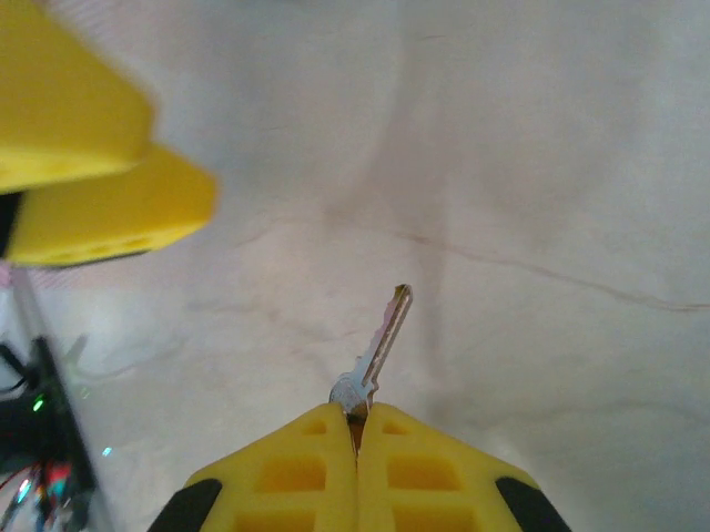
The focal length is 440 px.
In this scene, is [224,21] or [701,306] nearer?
[701,306]

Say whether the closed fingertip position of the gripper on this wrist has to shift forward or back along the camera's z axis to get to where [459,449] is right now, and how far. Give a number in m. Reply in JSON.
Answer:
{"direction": "back", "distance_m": 0.022}

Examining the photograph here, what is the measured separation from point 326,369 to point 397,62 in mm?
96

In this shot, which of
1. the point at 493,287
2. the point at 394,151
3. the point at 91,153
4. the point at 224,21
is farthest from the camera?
the point at 224,21

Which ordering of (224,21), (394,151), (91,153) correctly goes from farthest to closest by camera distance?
(224,21) → (394,151) → (91,153)

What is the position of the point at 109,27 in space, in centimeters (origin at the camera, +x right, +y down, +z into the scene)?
(-17.1, -17.2, 30.8)

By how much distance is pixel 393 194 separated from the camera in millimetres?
124

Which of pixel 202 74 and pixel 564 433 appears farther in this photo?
pixel 202 74

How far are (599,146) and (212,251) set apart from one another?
0.517 ft

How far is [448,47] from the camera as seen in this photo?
0.368 ft

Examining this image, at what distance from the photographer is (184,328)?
215 mm

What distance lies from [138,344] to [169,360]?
45mm

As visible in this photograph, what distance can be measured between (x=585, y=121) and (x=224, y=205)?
14.4 centimetres

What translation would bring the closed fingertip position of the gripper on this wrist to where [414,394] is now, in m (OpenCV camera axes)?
(0.016, -0.001, 0.026)

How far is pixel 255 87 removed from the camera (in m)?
0.174

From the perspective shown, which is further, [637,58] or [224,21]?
[224,21]

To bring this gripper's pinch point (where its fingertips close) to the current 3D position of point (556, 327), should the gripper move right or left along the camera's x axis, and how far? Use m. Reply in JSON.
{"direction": "right", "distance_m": 0.043}

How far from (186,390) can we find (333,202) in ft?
0.432

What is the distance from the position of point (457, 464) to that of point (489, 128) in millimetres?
76

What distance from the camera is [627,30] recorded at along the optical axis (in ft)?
0.276

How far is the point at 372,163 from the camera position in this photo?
0.130 metres

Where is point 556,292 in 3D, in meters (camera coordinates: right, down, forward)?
(0.044, 0.005, 0.093)

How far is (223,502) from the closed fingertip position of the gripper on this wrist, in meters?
0.039

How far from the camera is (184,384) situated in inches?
8.44

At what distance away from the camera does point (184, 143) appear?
0.219 meters

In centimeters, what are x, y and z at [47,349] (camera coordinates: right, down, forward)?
(-29.5, 8.0, 42.0)

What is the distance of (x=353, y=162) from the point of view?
136 mm
